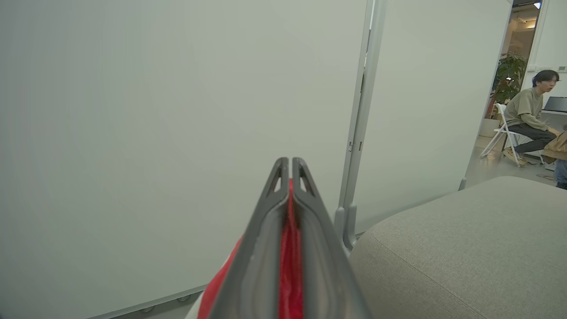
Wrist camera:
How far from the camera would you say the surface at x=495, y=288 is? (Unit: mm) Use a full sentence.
The surface at x=495, y=288 lies at roughly 362 mm from the camera.
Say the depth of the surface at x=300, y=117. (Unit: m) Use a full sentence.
The surface at x=300, y=117 appears at a camera distance of 0.643 m.
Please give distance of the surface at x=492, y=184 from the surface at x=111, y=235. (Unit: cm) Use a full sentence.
The vector from the surface at x=492, y=184 to the surface at x=111, y=235 has a length of 130.3 cm.
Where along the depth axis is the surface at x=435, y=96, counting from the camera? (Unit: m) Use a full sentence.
The surface at x=435, y=96 appears at a camera distance of 0.917 m.
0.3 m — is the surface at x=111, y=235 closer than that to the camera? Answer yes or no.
no
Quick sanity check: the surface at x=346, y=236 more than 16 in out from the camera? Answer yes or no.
yes
